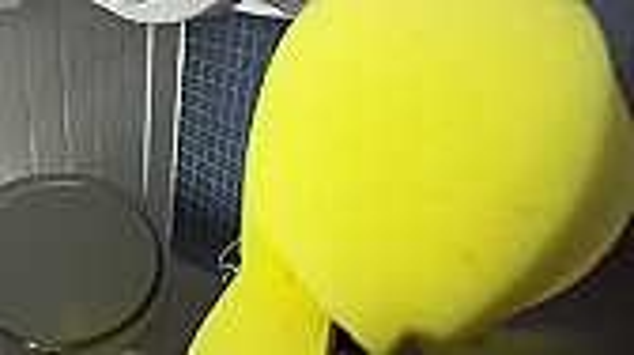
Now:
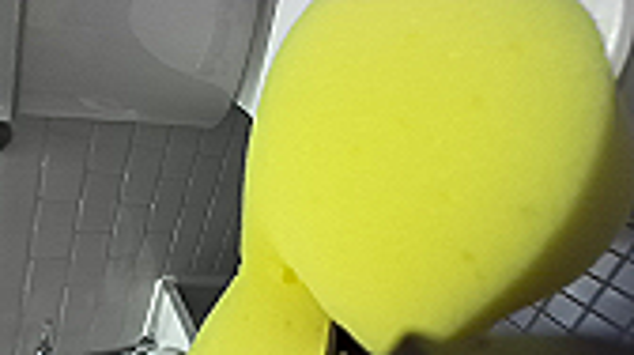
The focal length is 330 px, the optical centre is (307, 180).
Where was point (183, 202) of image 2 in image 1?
[27, 109]
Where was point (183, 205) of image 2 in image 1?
[29, 114]
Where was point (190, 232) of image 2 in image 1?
[51, 145]
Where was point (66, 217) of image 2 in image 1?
out of view
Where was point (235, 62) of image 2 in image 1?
out of view
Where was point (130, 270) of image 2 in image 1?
out of view
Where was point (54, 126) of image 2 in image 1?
out of view
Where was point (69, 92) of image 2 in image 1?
out of view
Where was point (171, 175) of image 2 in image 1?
out of view
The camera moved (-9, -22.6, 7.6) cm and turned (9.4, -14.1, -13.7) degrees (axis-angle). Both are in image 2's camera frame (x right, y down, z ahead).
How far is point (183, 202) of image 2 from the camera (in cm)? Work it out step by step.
Match in image 1: (27, 109)
Lens distortion: small
Corrected for the turn = (27, 109) rotated by (-9.4, 14.1, 13.7) degrees = (164, 126)
Shift in y = 126 − 202 = -76 px
Pixels from centre = 126 − 180 = -54 px
Depth = (focal length × move down − pixels from centre × move ahead) / shift = (330 × (-22.6) − (-54) × 7.6) / (-76) = (-7458 − (-410.4)) / (-76) = -7047.6 / (-76) = 92.7 cm
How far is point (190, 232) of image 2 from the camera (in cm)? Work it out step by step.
Match in image 1: (51, 145)
Lens distortion: small
Corrected for the turn = (51, 145) rotated by (-9.4, 14.1, 13.7) degrees = (171, 158)
Shift in y = 158 − 232 = -74 px
Pixels from centre = 158 − 180 = -22 px
Depth = (focal length × move down − pixels from centre × move ahead) / shift = (330 × (-22.6) − (-22) × 7.6) / (-74) = (-7458 − (-167.2)) / (-74) = -7290.8 / (-74) = 98.5 cm
